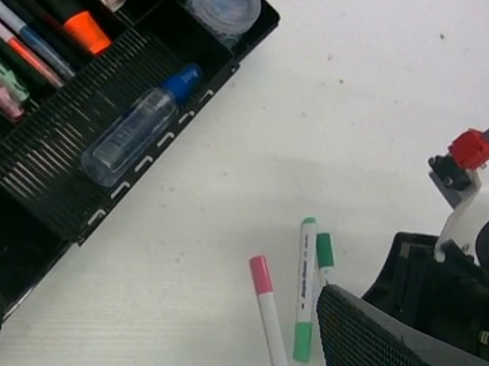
to line up with the gripper, the pink marker @ [260, 268] should go in the frame to the left.
Looking at the image, the pink marker @ [260, 268] is positioned relative to the blue cap @ [181, 84] in this vertical direction: down.
The green marker @ [311, 226] is, relative to the gripper in this image, on the right.
